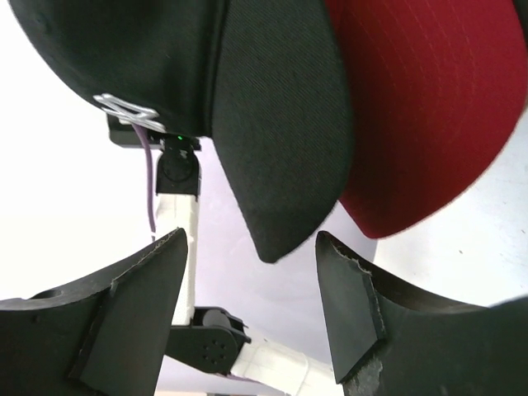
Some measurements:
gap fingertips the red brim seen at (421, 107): 88 mm
